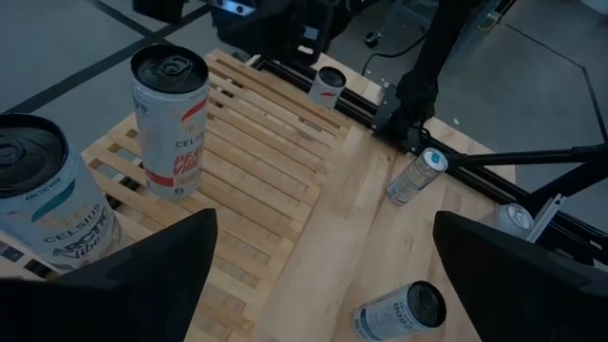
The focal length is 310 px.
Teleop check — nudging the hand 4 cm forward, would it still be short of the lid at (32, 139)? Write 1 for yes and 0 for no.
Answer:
1
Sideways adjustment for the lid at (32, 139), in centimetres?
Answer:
left by 16.2
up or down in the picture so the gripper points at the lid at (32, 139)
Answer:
up
